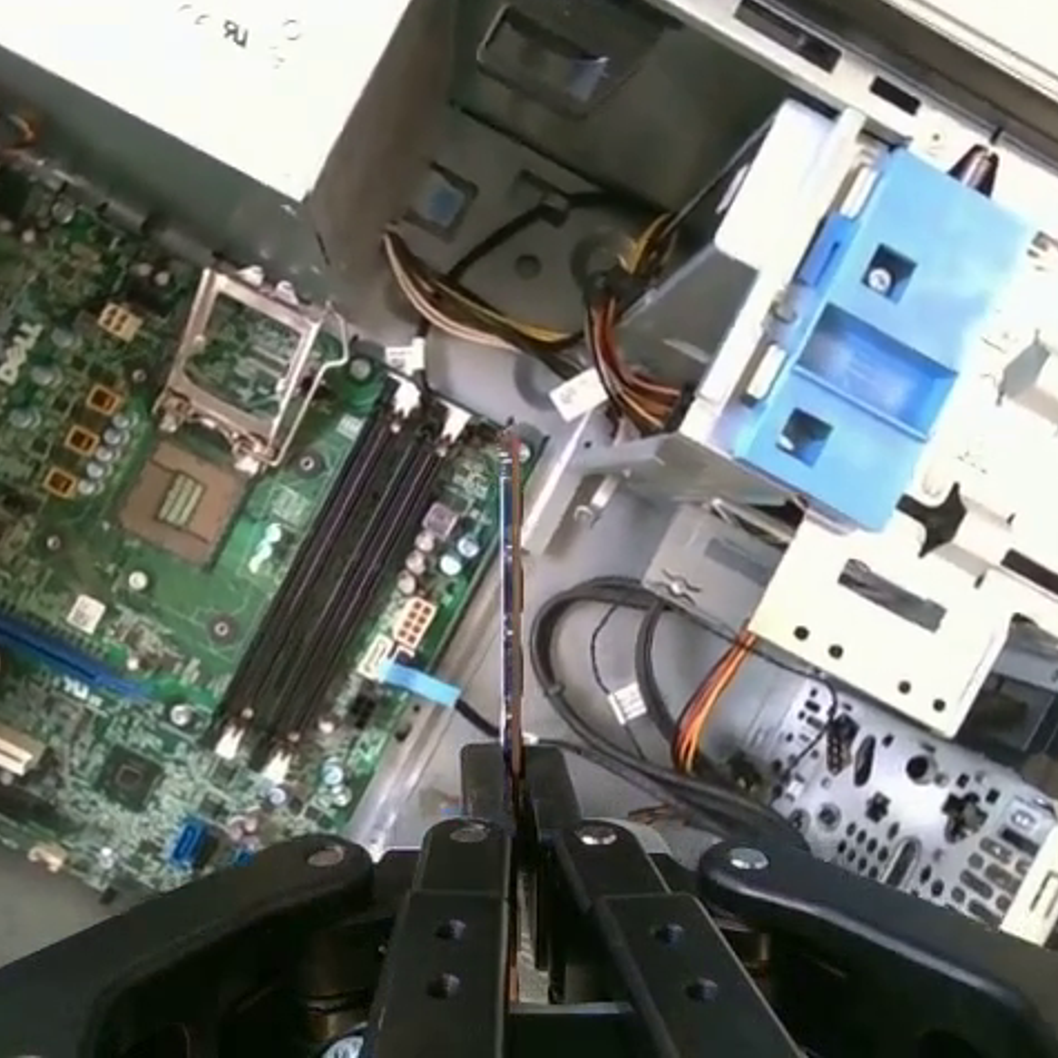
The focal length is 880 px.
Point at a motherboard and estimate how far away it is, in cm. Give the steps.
Pixel: (130, 578)
Edges: (3, 842), (287, 292)
Span in pixels = sqrt((287 - 3)^2 + (842 - 292)^2) = 619 px
True span: about 25.0 cm
Depth = focal length * true span / span in pixels = 880 * 25.0 / 619 = 35.5 cm
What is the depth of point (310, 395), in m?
0.339
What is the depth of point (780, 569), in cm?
21.6
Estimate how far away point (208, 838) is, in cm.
35.4
